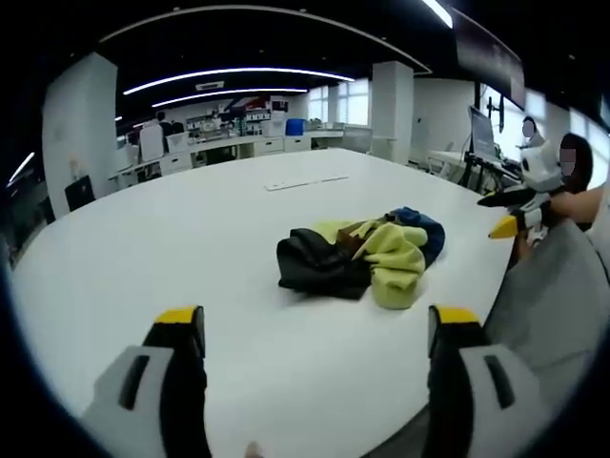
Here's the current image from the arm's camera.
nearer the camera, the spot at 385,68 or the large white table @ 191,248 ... The large white table @ 191,248
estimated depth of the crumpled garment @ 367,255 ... 0.3 meters
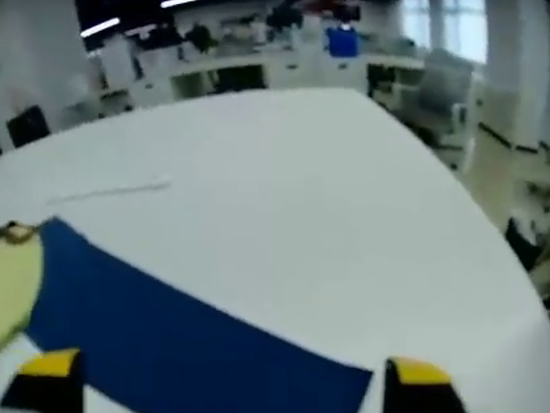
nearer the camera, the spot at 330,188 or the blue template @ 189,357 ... The blue template @ 189,357
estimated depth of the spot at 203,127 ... 0.6 meters
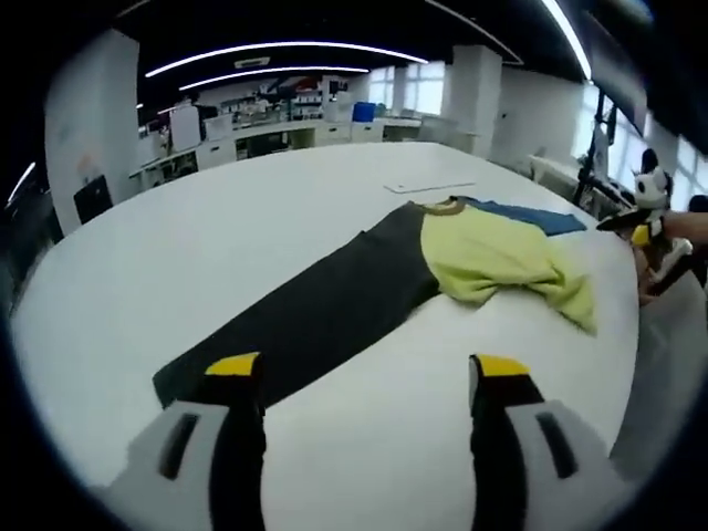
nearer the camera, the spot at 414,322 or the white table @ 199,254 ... The spot at 414,322
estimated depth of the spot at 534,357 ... 0.2 meters
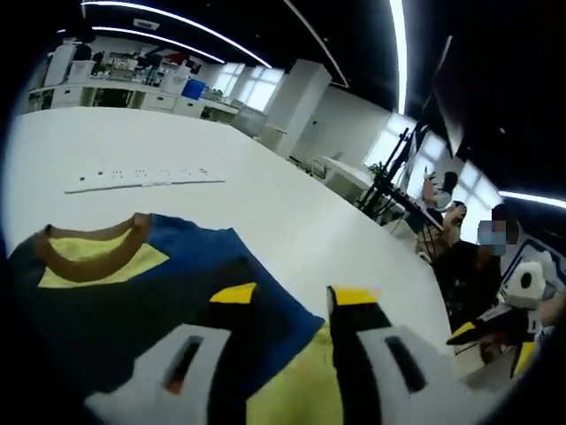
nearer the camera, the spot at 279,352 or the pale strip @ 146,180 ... The spot at 279,352
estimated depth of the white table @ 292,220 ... 0.3 meters
